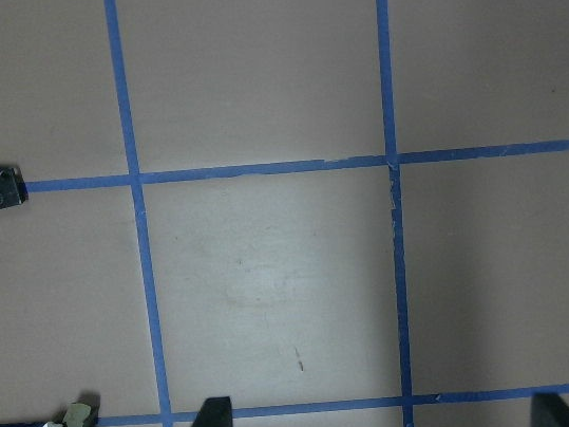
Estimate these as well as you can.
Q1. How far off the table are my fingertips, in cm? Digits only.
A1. 30.7

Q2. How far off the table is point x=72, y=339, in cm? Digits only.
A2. 0.0

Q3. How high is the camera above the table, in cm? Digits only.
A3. 45.6

